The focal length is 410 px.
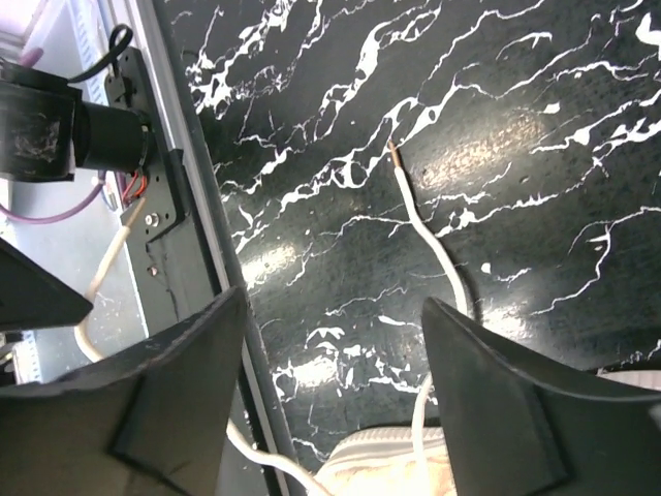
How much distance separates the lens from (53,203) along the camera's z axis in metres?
0.569

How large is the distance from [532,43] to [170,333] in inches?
8.85

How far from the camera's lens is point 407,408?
266 millimetres

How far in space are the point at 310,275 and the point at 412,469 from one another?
15.0cm

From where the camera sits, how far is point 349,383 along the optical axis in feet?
0.957

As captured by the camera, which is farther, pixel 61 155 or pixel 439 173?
pixel 61 155

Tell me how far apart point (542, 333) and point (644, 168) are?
94 mm

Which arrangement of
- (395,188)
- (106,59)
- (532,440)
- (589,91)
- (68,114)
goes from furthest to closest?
(106,59), (68,114), (395,188), (589,91), (532,440)

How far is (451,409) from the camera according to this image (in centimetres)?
11.2

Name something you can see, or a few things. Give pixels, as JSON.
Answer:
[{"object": "loose lace", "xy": [430, 234]}]

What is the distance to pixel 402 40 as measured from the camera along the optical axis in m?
0.254

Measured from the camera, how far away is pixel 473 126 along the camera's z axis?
23.2cm

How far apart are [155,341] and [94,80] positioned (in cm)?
50.7

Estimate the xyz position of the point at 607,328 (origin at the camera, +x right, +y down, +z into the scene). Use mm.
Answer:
(136, 38, 199)

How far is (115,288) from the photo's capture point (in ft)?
1.559

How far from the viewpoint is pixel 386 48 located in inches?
10.27

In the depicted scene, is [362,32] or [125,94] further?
[125,94]

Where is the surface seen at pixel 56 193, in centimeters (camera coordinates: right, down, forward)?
(-39.0, -8.2, 56.0)
